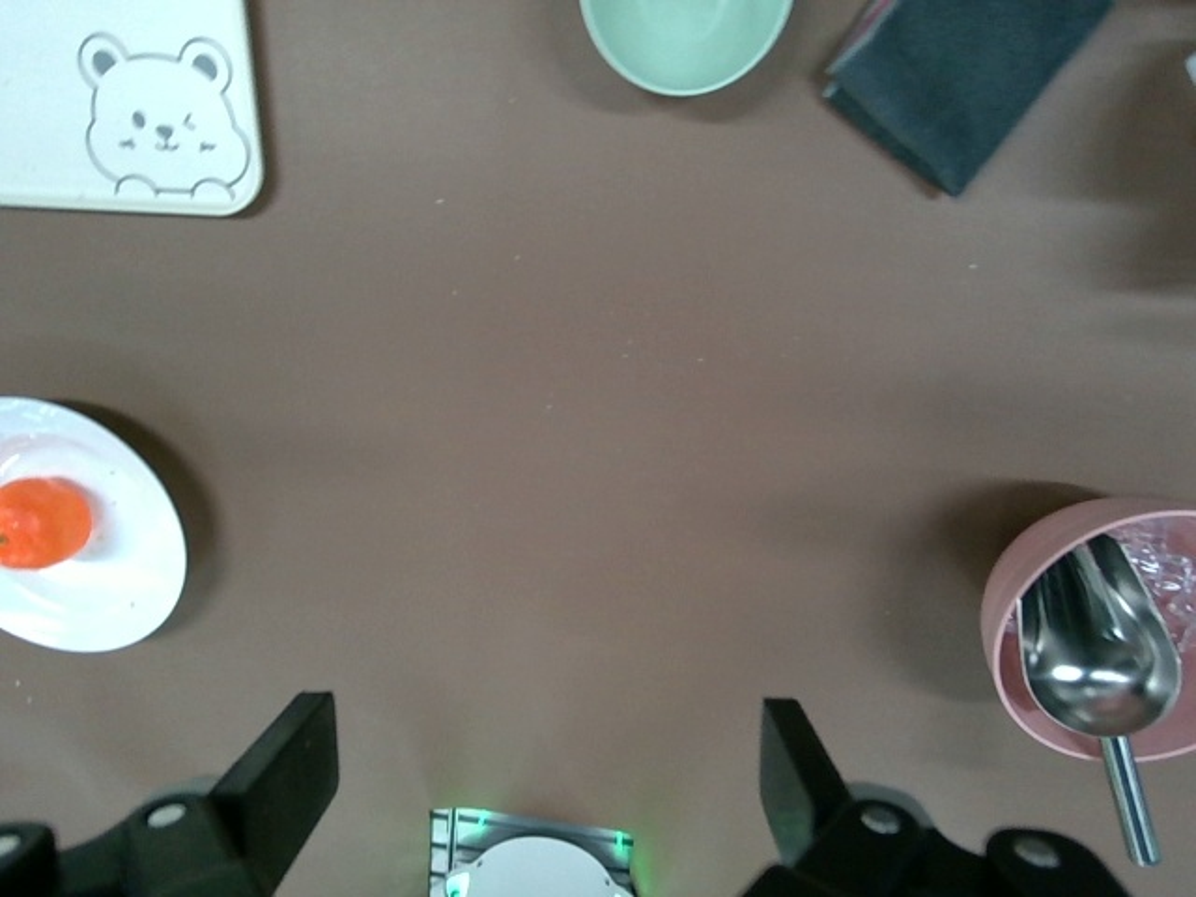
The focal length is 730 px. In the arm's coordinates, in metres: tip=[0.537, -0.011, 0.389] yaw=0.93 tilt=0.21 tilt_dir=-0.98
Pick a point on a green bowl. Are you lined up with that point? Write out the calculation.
Green bowl: pixel (679, 47)
Spot straight below the gripper: (620, 367)
Error right in the image: about 0.039 m
Error up in the image: about 0.207 m
Image right, in the arm's axes = (cos(yaw), sin(yaw)) = (cos(0.93), sin(0.93)) = (0.598, 0.802)
Image up, in the arm's axes = (-sin(yaw), cos(yaw)) = (-0.802, 0.598)
Move = error right * image right + error up * image up = 0.039 * (0.598, 0.802) + 0.207 * (-0.802, 0.598) = (-0.143, 0.155) m
New position = tip + move = (0.537, -0.011) + (-0.143, 0.155) = (0.394, 0.144) m
Distance to move = sqrt((-0.143)^2 + 0.155^2) = 0.211 m
Lined up (within 0.02 m)? 0.211 >= 0.02, so no
